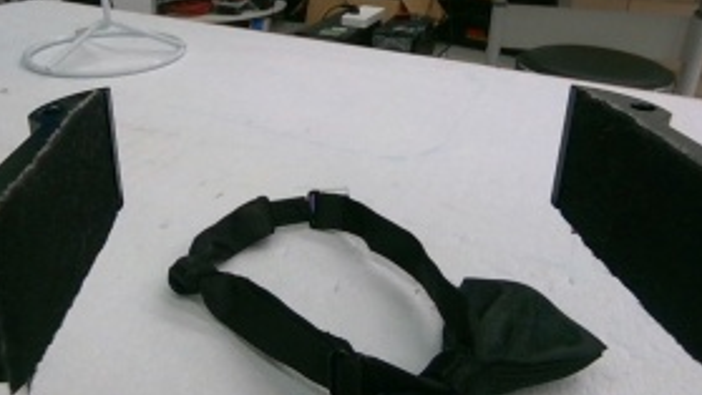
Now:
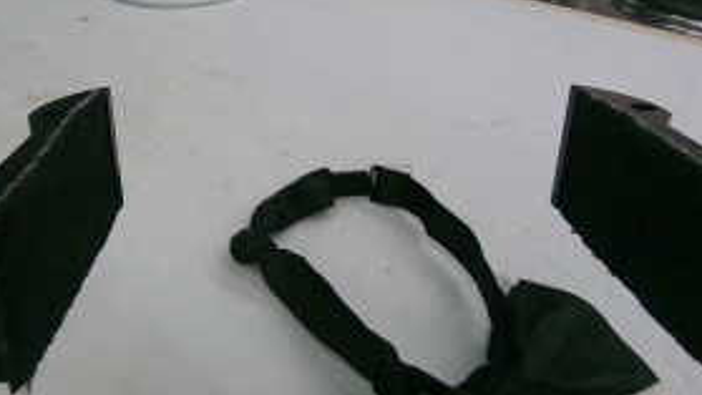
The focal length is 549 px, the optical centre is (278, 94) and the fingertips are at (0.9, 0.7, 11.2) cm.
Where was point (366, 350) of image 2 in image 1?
[319, 352]
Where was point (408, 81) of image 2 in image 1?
[338, 125]
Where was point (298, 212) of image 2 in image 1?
[238, 242]
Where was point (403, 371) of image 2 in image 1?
[360, 361]
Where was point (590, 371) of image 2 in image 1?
[540, 346]
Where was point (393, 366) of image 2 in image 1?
[349, 358]
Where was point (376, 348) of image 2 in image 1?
[329, 345]
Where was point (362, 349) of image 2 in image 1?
[316, 353]
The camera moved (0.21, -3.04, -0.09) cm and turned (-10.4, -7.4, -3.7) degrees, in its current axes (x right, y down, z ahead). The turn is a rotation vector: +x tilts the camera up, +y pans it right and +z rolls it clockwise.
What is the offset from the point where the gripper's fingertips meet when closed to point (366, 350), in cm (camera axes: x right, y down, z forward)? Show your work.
In image 1: (319, 352)
Lens distortion: small
Corrected for the turn = (319, 352) rotated by (10.4, 7.4, 3.7) degrees = (374, 246)
Disparity in y = 246 - 350 = -104 px
Pixels from centre = 246 - 94 = 152 px
Depth = (focal length · move down - pixels from centre · move ahead) / disparity = (549 · (-3.04) - 152 · (-0.09)) / (-104) = (-1668.96 - (-13.68)) / (-104) = -1655.28 / (-104) = 15.9 cm
Right of the camera = (x - centre x) · depth / focal length = (366 - 278) · 15.9 / 549 = 2.5 cm
Down from the camera = (y - centre y) · depth / focal length = (350 - 94) · 15.9 / 549 = 7.4 cm
From the fingertips = (right, down, depth) - fingertips = (2.5, 7.4, 15.9) - (0.9, 0.7, 11.2) = (1.6, 6.7, 4.7) cm
If I closed now, would that point be between the fingertips? no
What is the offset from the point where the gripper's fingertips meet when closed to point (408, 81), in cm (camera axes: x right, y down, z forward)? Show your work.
In image 1: (338, 125)
Lens distortion: small
Corrected for the turn = (338, 125) rotated by (10.4, 7.4, 3.7) degrees = (413, 31)
Disparity in y = 31 - 81 = -50 px
Pixels from centre = 31 - 94 = -63 px
Depth = (focal length · move down - pixels from centre · move ahead) / disparity = (549 · (-3.04) - (-63) · (-0.09)) / (-50) = (-1668.96 - 5.67) / (-50) = -1674.63 / (-50) = 33.5 cm
Right of the camera = (x - centre x) · depth / focal length = (408 - 278) · 33.5 / 549 = 7.9 cm
Down from the camera = (y - centre y) · depth / focal length = (81 - 94) · 33.5 / 549 = -0.8 cm
From the fingertips = (right, down, depth) - fingertips = (7.9, -0.8, 33.5) - (0.9, 0.7, 11.2) = (7.0, -1.5, 22.3) cm
If I closed now, would that point be between the fingertips? no
